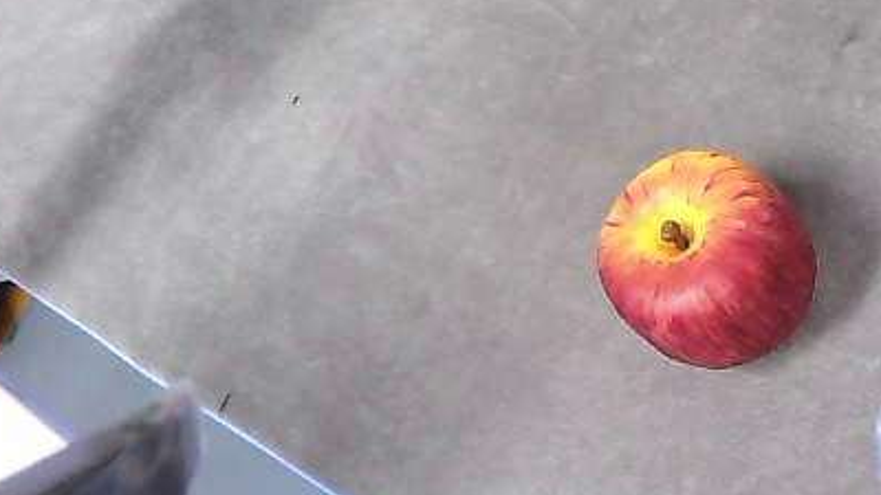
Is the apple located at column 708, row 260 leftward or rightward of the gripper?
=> right
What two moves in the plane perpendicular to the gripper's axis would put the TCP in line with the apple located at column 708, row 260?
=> right: 5.2 cm; down: 5.2 cm
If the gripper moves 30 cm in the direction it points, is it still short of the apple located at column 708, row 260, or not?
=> nope
